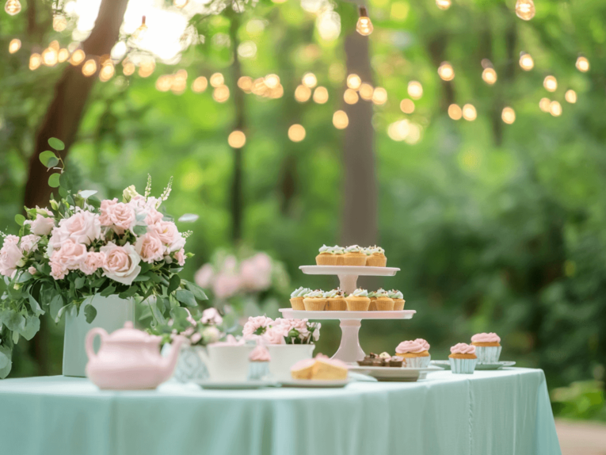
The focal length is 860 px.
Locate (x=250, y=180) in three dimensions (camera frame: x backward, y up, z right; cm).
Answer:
(-1520, 83, -92)

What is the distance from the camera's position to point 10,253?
2.55m

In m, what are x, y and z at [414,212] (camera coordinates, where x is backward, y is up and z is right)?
(-13.41, 0.24, 1.74)

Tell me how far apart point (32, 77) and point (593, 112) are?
21.7ft

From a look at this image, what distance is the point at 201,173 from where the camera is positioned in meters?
15.2

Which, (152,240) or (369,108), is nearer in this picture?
(152,240)

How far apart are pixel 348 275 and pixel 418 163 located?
11.1 metres

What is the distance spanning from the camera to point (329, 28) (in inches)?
572

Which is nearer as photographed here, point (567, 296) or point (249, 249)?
point (567, 296)

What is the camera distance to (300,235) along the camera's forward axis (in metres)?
14.4

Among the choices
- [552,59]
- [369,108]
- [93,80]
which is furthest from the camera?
[552,59]

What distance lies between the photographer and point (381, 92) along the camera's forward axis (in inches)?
270

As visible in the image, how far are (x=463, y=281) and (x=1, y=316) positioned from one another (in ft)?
34.8

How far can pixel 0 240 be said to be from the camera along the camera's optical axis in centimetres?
716

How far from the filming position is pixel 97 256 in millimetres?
2402

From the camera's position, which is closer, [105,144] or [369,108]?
[105,144]

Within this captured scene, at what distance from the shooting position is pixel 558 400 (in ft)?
33.9

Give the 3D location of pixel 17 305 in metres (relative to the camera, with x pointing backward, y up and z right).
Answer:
(-2.57, -0.23, -0.86)

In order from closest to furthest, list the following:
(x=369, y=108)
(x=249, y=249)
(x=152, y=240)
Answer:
(x=152, y=240) → (x=369, y=108) → (x=249, y=249)

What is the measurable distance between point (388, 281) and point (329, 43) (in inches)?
209

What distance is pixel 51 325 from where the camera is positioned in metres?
8.50

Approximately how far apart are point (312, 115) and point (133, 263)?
1202cm

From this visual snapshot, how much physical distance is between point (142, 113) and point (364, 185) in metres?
2.75
